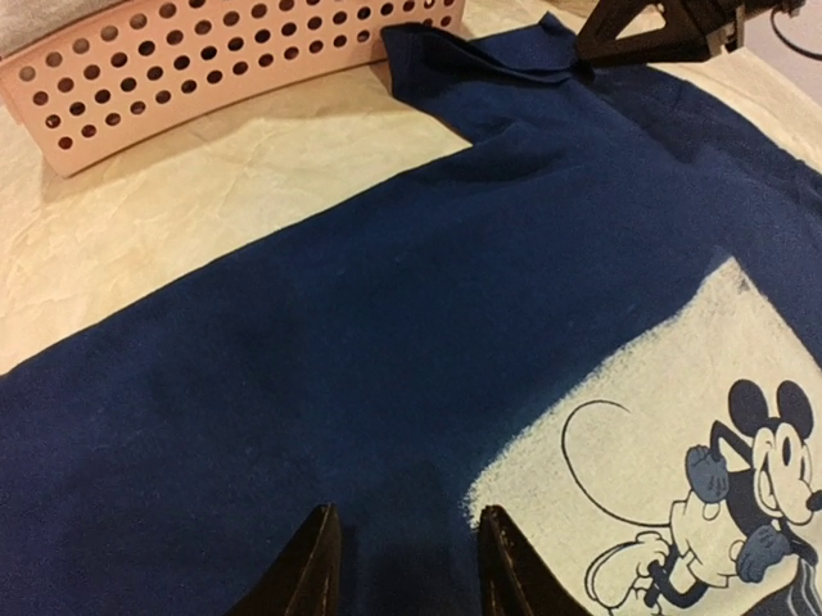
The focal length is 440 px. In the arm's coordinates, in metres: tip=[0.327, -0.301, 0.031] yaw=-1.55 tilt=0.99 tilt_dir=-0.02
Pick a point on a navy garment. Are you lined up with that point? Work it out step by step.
Navy garment: pixel (355, 359)
Going straight down, the gripper lands at: (403, 531)
Offset right in the picture ≈ -0.016 m
Offset up in the picture ≈ 0.054 m
Picture right, in the arm's axes = (cos(yaw), sin(yaw)) = (cos(-1.55), sin(-1.55)) = (0.021, -1.000)
Picture up, in the arm's axes = (-sin(yaw), cos(yaw)) = (1.000, 0.021)
Move = offset right × picture right + offset up × picture up = -0.016 × (0.021, -1.000) + 0.054 × (1.000, 0.021) = (0.054, 0.017) m
Goal = tip + move = (0.327, -0.301) + (0.054, 0.017) = (0.381, -0.284) m
Length of the move = √(0.054² + 0.017²) = 0.057 m
Lined up (within 0.02 m)? 0.057 ≥ 0.02, so no
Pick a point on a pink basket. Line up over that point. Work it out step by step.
Pink basket: pixel (141, 67)
Going straight down, the gripper lands at: (403, 531)
Offset right in the picture ≈ -0.132 m
Offset up in the picture ≈ 0.182 m
Picture right, in the arm's axes = (cos(yaw), sin(yaw)) = (cos(-1.55), sin(-1.55)) = (0.021, -1.000)
Picture up, in the arm's axes = (-sin(yaw), cos(yaw)) = (1.000, 0.021)
Move = offset right × picture right + offset up × picture up = -0.132 × (0.021, -1.000) + 0.182 × (1.000, 0.021) = (0.179, 0.136) m
Goal = tip + move = (0.327, -0.301) + (0.179, 0.136) = (0.506, -0.165) m
Length of the move = √(0.179² + 0.136²) = 0.225 m
Lined up before moving (within 0.02 m)? 0.225 ≥ 0.02, so no
